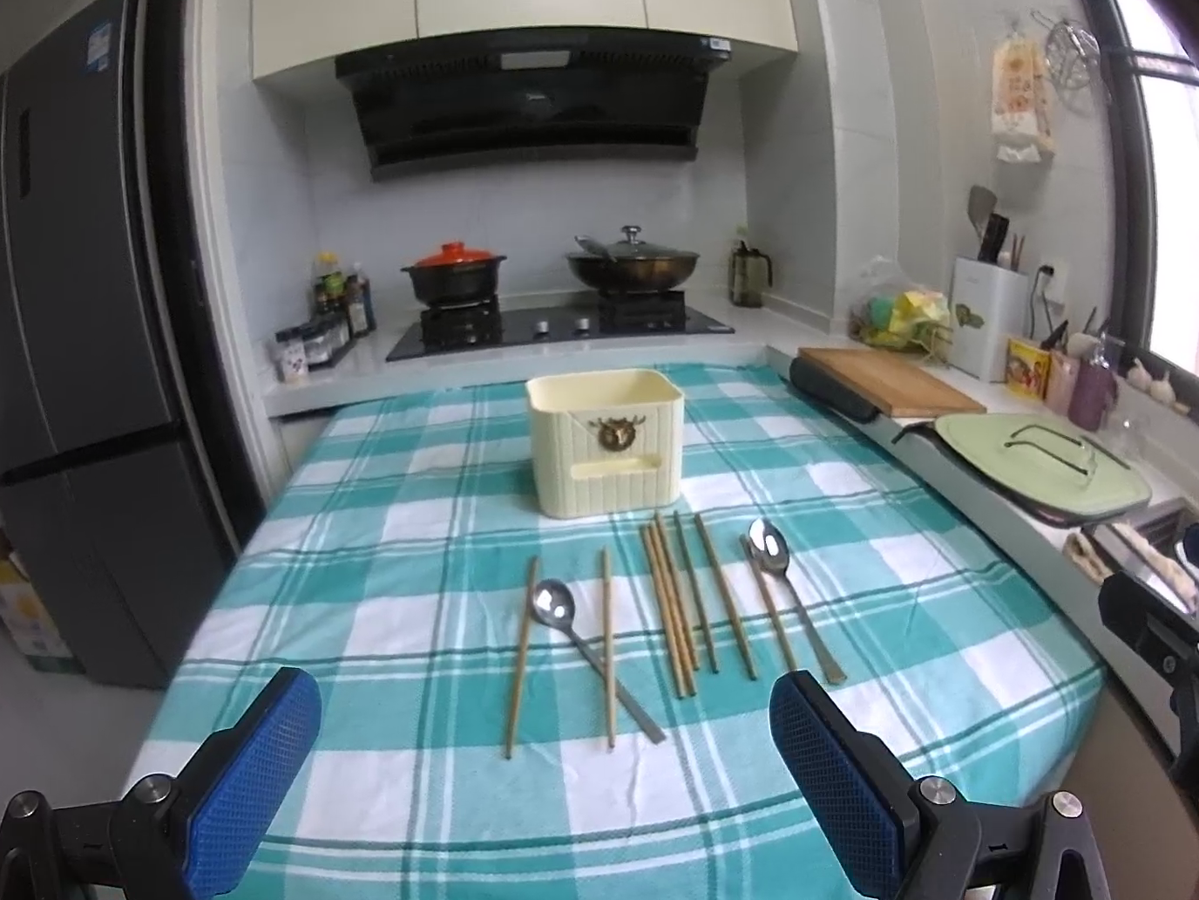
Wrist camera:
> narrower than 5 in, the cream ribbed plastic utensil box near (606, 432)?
no
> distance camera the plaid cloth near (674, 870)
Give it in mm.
around 250 mm
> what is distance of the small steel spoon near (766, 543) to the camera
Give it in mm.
around 484 mm
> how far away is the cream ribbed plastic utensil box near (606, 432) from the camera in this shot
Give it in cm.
around 53.4 cm
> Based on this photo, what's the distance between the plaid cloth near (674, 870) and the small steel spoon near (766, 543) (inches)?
around 12.7 in
